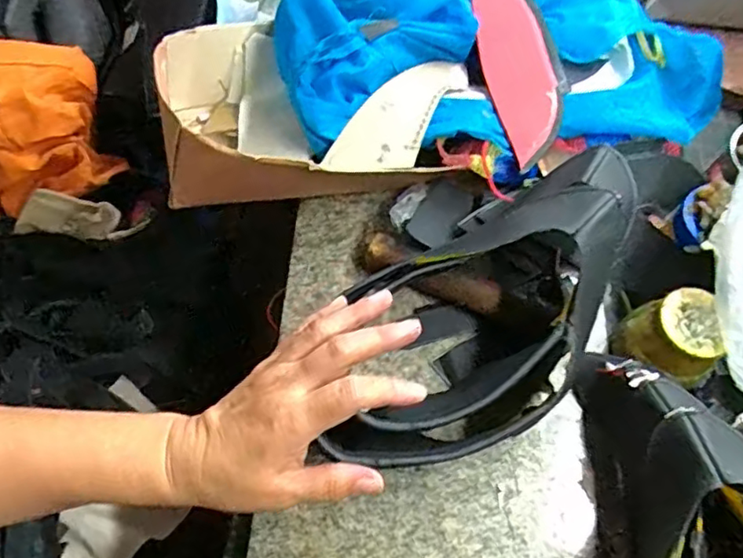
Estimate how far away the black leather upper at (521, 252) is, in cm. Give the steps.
Edges: (618, 152), (329, 456)
True size ≈ 30.2 cm
Size in the image = √((618 - 329)² + (456 - 152)²) = 419 px
Focal length ≈ 610 px
Depth = focal length × true size / size in the image = 610 × 30.2 / 419 = 44.0 cm
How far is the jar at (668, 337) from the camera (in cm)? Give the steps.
Edges: (611, 343), (723, 343)
True size ≈ 8.5 cm
Size in the image = 723 - 611 = 112 px
Depth = focal length × true size / size in the image = 610 × 8.5 / 112 = 46.3 cm
